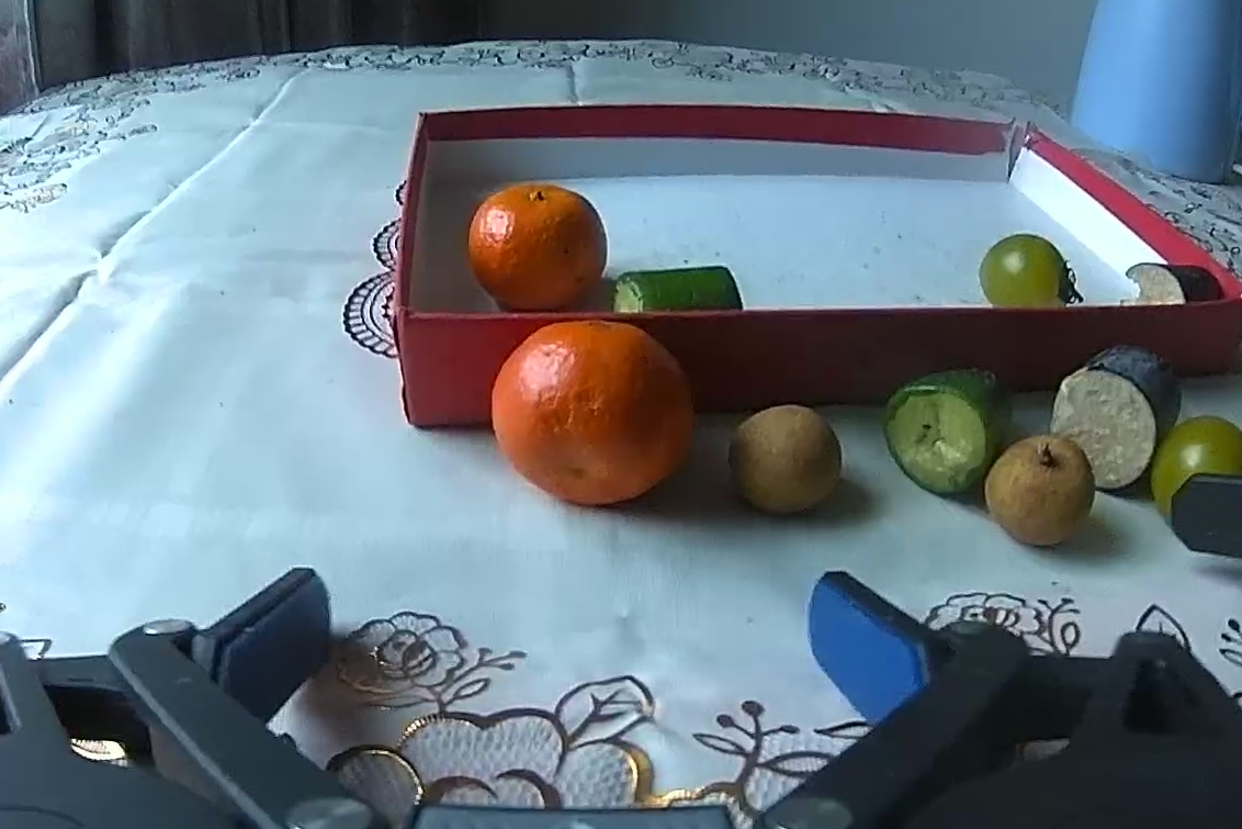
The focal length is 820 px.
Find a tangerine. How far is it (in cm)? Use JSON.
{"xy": [591, 405], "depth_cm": 17.1}
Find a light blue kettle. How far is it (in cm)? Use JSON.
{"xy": [1171, 58], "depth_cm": 46.6}
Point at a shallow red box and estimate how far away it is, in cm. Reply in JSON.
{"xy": [854, 226], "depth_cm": 33.7}
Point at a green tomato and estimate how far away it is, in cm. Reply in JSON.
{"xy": [1200, 445], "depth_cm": 17.1}
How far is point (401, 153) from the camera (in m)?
0.41
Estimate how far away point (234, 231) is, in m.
0.32
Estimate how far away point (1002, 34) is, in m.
1.06
